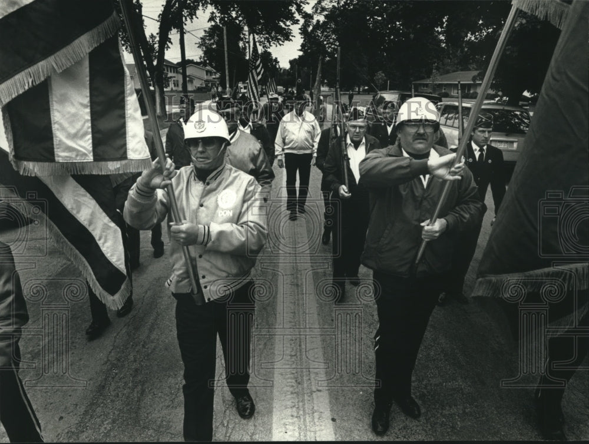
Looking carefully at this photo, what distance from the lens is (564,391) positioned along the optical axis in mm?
3029

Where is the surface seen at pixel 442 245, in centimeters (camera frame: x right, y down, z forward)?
(93, 15, 268)

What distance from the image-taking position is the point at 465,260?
460 centimetres

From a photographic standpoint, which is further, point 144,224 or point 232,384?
point 232,384

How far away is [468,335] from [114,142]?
3465mm

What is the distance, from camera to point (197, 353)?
2459 millimetres

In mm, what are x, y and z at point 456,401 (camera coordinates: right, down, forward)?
(1183, 1312, 3086)

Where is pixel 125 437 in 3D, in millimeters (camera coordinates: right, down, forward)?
(-1084, 1381, 2709)

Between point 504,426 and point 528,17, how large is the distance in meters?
5.81

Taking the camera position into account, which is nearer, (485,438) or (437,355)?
(485,438)

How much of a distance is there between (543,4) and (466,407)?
8.43ft

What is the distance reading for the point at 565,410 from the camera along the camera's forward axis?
9.89ft

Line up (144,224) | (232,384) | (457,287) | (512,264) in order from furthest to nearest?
(457,287), (232,384), (144,224), (512,264)

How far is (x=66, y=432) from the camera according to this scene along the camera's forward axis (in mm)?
2750

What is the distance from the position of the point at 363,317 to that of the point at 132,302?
2448 mm

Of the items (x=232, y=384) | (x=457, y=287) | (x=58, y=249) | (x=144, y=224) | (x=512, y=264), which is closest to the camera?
(x=512, y=264)

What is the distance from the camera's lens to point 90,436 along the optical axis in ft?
8.88

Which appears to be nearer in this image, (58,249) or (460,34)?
(58,249)

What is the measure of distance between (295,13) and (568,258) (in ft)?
18.8

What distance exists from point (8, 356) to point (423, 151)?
261 centimetres

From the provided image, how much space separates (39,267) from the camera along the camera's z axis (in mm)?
5508

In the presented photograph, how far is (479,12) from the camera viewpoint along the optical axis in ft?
21.8

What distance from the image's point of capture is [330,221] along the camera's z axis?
632cm
